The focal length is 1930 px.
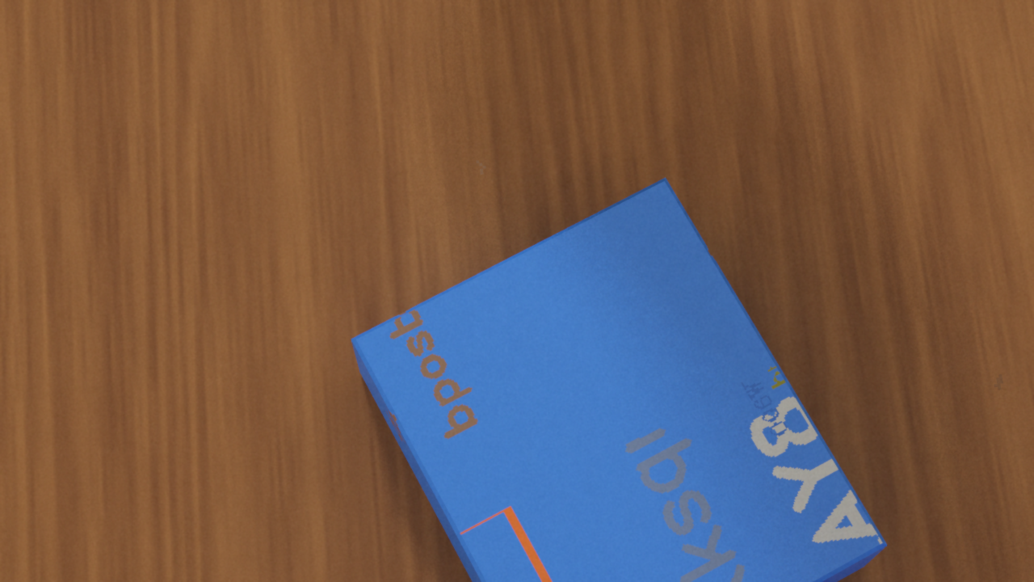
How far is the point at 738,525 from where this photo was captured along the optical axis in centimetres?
38.0

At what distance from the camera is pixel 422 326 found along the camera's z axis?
392mm

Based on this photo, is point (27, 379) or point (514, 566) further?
point (27, 379)

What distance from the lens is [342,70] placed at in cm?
43.9

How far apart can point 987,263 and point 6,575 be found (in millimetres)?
222

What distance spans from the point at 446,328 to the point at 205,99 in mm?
88

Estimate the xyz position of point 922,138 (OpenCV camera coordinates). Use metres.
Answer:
(0.091, -0.034, 0.435)

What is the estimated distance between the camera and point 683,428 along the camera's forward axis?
1.265 ft

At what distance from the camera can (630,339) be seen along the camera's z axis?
1.283 feet

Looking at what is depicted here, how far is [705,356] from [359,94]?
0.105 meters

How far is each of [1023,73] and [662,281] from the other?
108 millimetres

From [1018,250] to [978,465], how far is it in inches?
1.96

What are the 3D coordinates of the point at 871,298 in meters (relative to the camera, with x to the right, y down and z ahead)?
(0.078, 0.002, 0.423)

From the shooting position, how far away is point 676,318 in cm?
39.2

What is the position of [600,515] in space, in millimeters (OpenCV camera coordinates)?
(16, 44, 380)

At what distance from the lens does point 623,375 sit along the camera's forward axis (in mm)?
389

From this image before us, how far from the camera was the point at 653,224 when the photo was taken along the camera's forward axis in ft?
1.308

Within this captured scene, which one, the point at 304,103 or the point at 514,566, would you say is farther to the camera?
the point at 304,103

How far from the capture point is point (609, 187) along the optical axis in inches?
16.95

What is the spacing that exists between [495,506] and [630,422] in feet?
0.105
